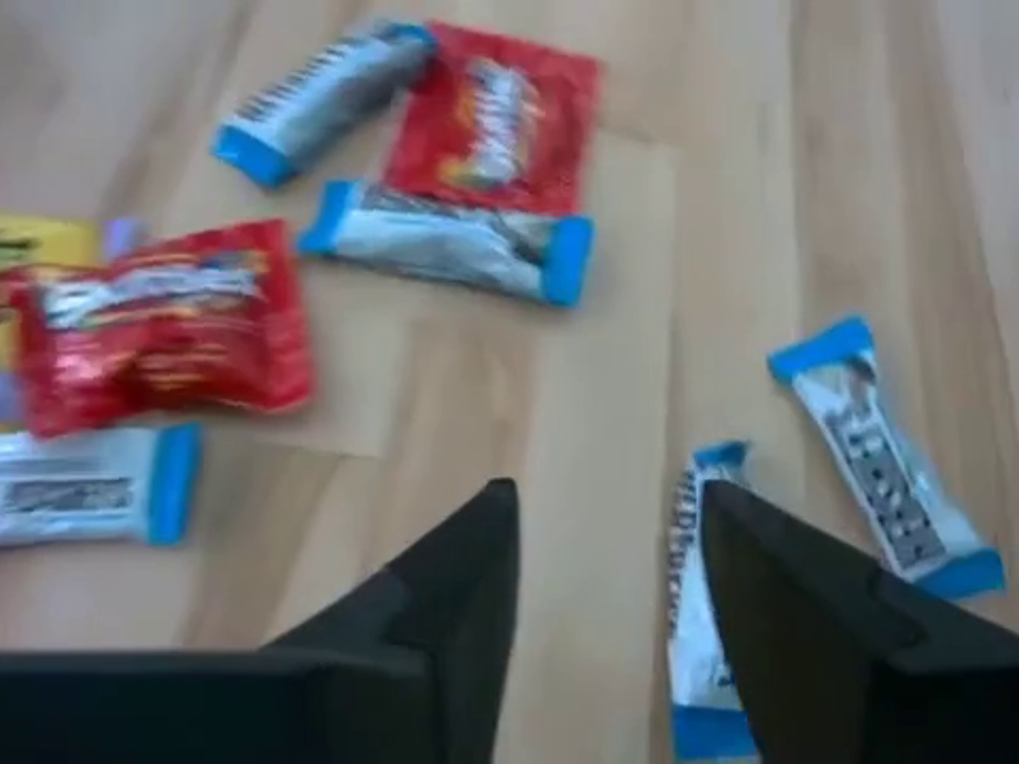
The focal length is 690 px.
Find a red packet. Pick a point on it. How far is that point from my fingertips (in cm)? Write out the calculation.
Where the fingertips would meet: pixel (613, 509), depth ≈ 11.0 cm
Red packet: pixel (489, 149), depth ≈ 24.7 cm
Ahead = object depth - fingertip depth = 24.7 - 11.0 = 13.7 cm
Right of the fingertips ≈ -3.2 cm
Down from the fingertips ≈ -10.5 cm
Straight-line distance = √(ahead² + right² + down²) = √(13.7² + (-3.2)² + (-10.5)²) = 17.6 cm
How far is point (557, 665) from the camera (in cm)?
19.1
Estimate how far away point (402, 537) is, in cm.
20.0
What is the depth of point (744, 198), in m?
0.258
